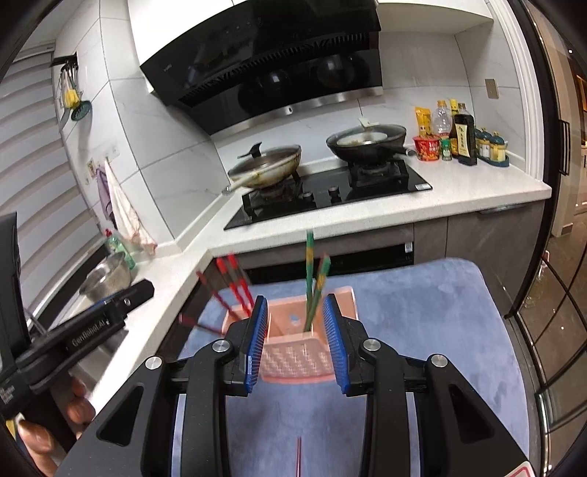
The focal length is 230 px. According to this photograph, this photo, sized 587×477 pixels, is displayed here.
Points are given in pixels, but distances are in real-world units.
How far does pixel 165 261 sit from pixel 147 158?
15.80 inches

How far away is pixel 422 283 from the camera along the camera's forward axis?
42.1 cm

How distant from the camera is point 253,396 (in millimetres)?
335

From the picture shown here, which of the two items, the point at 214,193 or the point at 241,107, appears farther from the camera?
the point at 214,193

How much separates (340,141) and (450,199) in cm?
50.3

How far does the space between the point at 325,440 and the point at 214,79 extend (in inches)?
43.33

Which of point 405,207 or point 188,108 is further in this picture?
point 188,108

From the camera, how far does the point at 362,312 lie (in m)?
0.422

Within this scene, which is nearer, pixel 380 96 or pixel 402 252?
pixel 402 252

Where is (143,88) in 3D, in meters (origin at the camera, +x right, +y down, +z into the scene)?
(-0.616, -0.642, 0.596)

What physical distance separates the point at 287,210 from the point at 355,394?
75.3 centimetres

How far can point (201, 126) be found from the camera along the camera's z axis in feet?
3.151

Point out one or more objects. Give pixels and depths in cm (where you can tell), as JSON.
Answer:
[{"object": "green chopsticks", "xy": [317, 290], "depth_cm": 27.1}, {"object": "holder", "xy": [296, 358], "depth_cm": 28.9}, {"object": "thin red stick", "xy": [299, 455]}]

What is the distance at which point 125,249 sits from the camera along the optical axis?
0.840 meters

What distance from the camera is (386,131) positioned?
0.754m

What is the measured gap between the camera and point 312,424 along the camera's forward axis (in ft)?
0.882

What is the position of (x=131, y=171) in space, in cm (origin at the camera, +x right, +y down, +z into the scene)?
(-58.7, -26.9, 62.9)

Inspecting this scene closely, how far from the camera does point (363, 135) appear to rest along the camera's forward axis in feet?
2.810
